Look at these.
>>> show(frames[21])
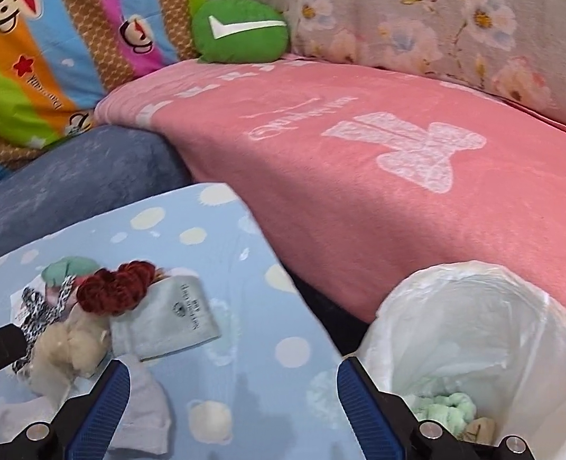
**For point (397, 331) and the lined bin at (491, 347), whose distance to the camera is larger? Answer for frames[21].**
Probably the lined bin at (491, 347).

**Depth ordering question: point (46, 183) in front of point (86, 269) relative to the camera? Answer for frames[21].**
no

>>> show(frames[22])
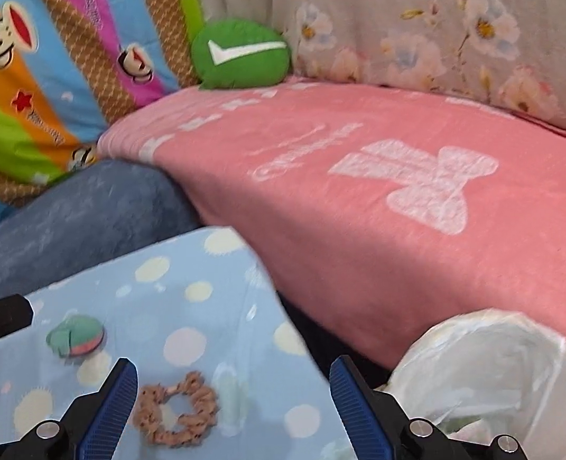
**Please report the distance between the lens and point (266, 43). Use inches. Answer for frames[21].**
It's 42.0 inches away.

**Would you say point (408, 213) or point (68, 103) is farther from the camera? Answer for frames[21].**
Point (68, 103).

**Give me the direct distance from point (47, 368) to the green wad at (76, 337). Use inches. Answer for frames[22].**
That's roughly 2.8 inches.

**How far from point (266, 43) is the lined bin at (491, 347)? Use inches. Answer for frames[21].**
Close to 45.0 inches.

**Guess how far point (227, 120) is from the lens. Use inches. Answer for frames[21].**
About 22.7 inches from the camera.

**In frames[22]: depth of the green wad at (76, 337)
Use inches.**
Its depth is about 11.1 inches.

